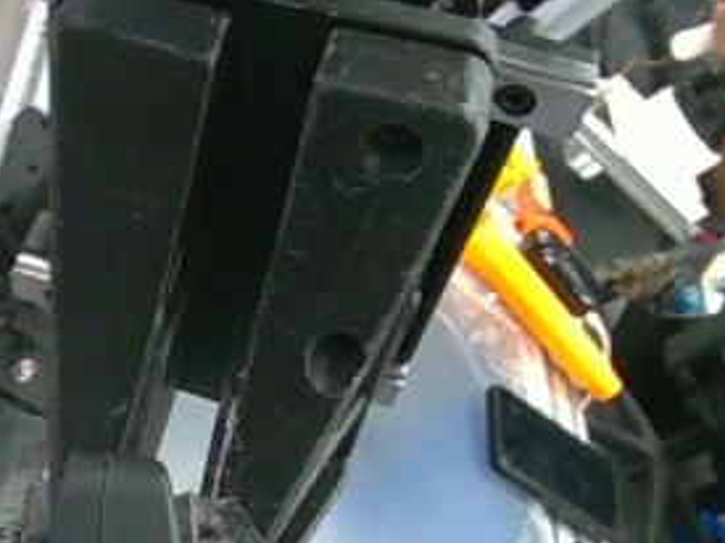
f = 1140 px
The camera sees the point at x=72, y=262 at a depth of 6.3 inches.
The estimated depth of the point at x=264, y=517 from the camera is 6.7 inches.
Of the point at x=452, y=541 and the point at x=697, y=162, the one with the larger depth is the point at x=697, y=162.
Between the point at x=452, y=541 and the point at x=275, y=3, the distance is 25.8 inches.
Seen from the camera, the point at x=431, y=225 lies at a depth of 6.1 inches.
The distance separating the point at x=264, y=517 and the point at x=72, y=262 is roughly 1.9 inches.
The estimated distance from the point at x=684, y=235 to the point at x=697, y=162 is 3.9 inches.
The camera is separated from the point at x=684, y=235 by 60.2 inches.
